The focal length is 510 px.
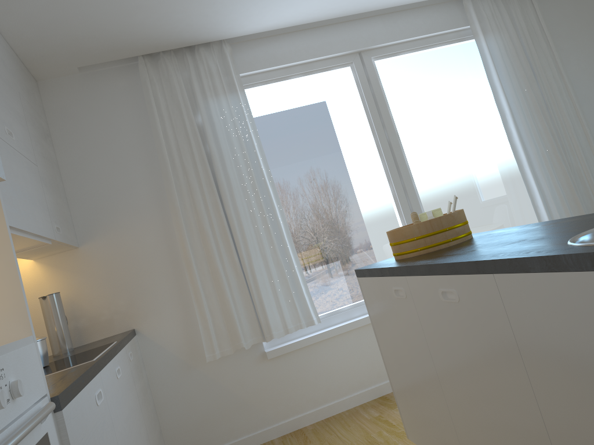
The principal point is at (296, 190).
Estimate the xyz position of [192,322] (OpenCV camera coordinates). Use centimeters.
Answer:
(-68, 87, 337)

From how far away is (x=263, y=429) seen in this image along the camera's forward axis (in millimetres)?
3344

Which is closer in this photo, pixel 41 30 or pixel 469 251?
pixel 469 251

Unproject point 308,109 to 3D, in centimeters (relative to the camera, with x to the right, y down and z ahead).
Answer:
(9, -61, 389)

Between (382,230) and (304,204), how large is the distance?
63 centimetres

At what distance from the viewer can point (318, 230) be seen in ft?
12.3

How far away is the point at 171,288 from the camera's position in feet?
11.1

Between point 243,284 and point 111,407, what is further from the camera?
point 243,284

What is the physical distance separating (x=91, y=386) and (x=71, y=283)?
1.68m

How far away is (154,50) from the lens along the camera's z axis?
350 cm

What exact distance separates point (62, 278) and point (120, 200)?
23.8 inches

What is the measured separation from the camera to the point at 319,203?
3.78 m

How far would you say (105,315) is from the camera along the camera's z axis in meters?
3.27

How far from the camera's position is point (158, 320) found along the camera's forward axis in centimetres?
333

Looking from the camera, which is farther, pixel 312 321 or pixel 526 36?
pixel 526 36

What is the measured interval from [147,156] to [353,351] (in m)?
1.95

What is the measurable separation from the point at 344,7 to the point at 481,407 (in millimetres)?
2900

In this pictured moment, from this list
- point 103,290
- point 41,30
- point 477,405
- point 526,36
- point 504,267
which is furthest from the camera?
point 526,36

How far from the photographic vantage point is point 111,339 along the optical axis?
9.74 ft

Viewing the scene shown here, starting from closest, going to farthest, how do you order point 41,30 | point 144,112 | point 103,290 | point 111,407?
point 111,407
point 41,30
point 103,290
point 144,112

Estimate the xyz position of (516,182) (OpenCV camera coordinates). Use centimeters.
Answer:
(178, -6, 415)

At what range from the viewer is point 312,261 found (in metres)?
3.70

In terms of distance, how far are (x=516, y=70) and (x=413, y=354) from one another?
2.90m
